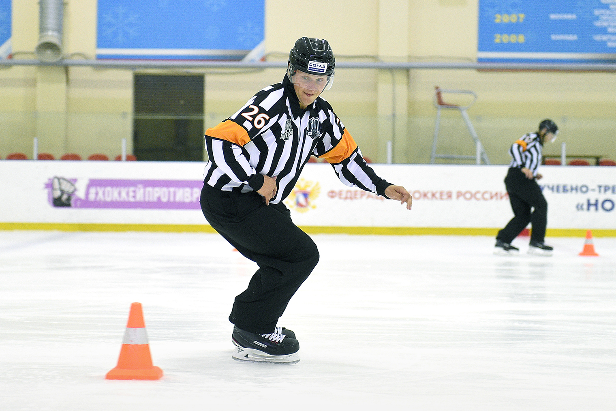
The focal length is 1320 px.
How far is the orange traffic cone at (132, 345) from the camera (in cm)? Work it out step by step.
Edges: (139, 302), (111, 379)
True span ≈ 27.3 cm
Span in the image = √((139 − 111)² + (379 − 302)²) = 82 px
Distance = focal length × true span / span in the image = 1320 × 27.3 / 82 = 439.5 cm
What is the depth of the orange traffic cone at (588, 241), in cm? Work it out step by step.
Edges: (588, 229), (588, 256)
True span ≈ 27.5 cm
Span in the image = 256 − 229 = 27 px
Distance = focal length × true span / span in the image = 1320 × 27.5 / 27 = 1344.4 cm
